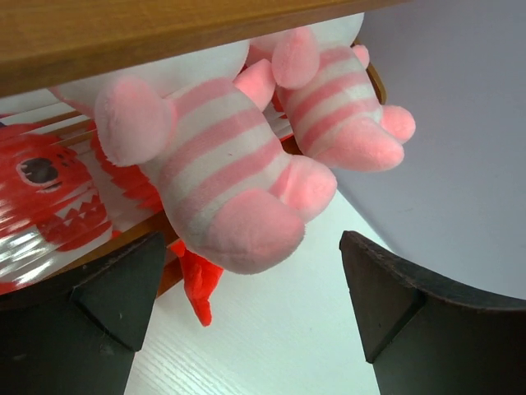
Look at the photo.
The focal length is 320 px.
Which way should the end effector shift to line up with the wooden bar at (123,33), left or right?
Left
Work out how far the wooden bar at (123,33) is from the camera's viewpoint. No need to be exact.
6 centimeters
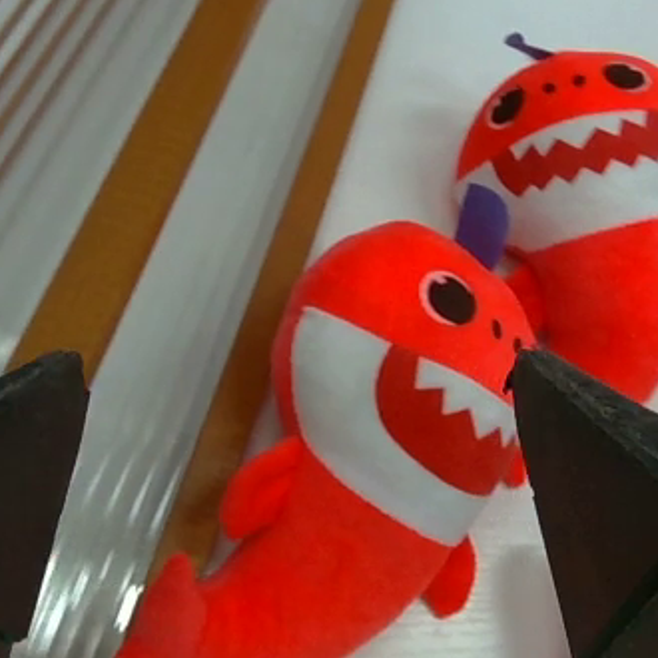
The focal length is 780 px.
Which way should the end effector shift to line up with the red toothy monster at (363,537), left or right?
Right
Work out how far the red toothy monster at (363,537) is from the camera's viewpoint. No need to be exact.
29 centimeters
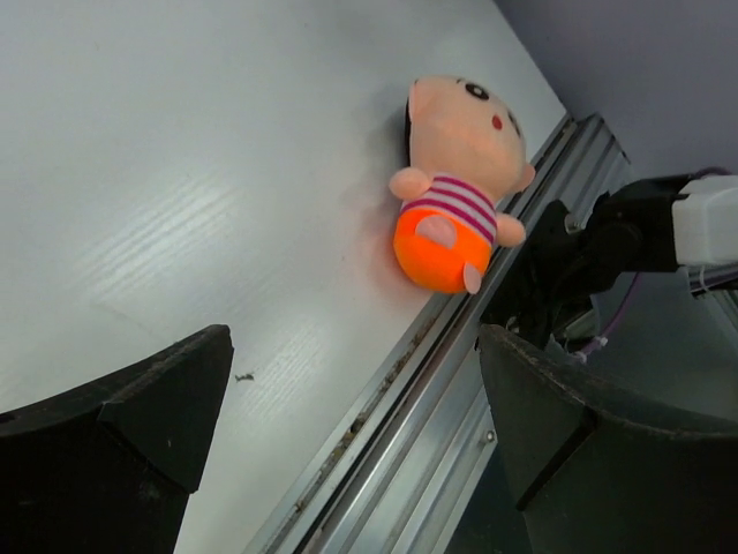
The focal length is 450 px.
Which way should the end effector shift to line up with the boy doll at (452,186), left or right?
Right
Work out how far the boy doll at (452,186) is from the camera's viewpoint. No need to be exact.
34 centimeters
